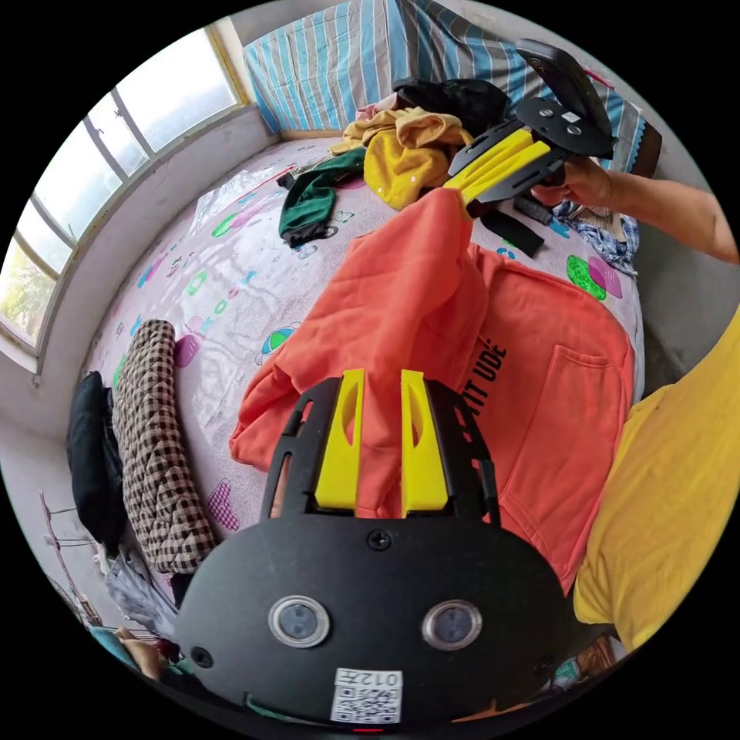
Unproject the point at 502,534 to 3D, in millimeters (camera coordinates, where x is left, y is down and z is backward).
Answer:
(-38, 45, -45)

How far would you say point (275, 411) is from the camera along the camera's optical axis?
29.8cm

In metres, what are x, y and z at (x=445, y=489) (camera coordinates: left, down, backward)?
(-0.025, 0.038, -0.066)

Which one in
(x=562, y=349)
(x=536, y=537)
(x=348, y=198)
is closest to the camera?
(x=536, y=537)

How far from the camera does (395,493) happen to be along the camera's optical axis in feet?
0.851

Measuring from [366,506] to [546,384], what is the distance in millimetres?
320

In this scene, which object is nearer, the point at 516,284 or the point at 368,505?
the point at 368,505

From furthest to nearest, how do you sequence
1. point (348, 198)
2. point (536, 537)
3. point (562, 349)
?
point (348, 198)
point (562, 349)
point (536, 537)

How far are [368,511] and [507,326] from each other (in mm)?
353

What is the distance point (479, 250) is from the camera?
33.9cm

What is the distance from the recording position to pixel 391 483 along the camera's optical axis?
0.847 ft

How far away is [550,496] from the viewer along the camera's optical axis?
0.221 metres

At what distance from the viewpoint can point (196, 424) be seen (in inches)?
13.77

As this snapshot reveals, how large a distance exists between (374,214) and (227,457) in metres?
0.628

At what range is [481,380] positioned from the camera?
30.0 cm

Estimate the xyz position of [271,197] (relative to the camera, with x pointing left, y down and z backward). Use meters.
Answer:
(0.373, -0.664, -0.592)

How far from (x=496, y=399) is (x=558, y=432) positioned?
11.8 centimetres

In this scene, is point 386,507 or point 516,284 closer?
point 386,507

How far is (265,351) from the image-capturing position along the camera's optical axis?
0.376 meters

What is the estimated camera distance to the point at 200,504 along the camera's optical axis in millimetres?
282

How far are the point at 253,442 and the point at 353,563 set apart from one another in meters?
0.282

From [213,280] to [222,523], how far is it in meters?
0.603
